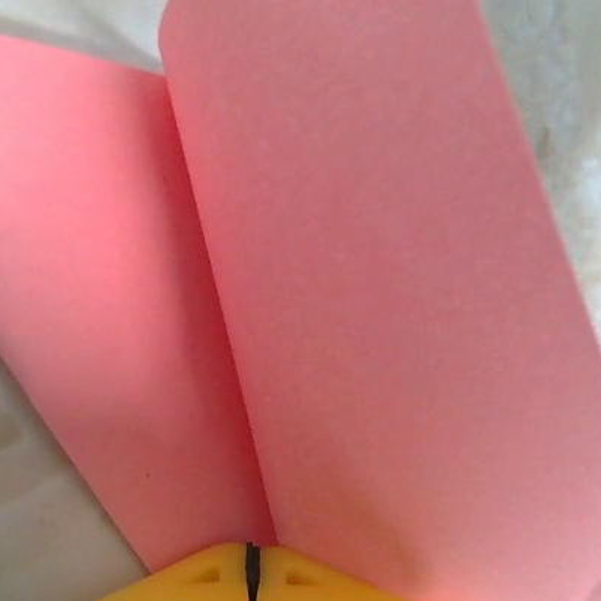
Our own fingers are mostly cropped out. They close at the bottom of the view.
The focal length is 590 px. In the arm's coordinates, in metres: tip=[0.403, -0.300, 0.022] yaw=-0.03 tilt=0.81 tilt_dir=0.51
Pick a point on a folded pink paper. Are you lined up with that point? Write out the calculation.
Folded pink paper: pixel (377, 299)
Spot straight below the gripper: (235, 569)
Gap right in the image ≈ -0.004 m
Gap up in the image ≈ 0.043 m
Image right, in the arm's axes = (cos(yaw), sin(yaw)) = (cos(-0.03), sin(-0.03)) = (1.000, -0.030)
Image up, in the arm's axes = (-sin(yaw), cos(yaw)) = (0.030, 1.000)
Move = gap right · image right + gap up · image up = -0.004 · (1.000, -0.030) + 0.043 · (0.030, 1.000) = (-0.003, 0.043) m
Goal = tip + move = (0.403, -0.300) + (-0.003, 0.043) = (0.400, -0.257) m
Length of the move = √((-0.003)² + 0.043²) = 0.043 m
Lined up (within 0.02 m)? 0.043 ≥ 0.02, so no
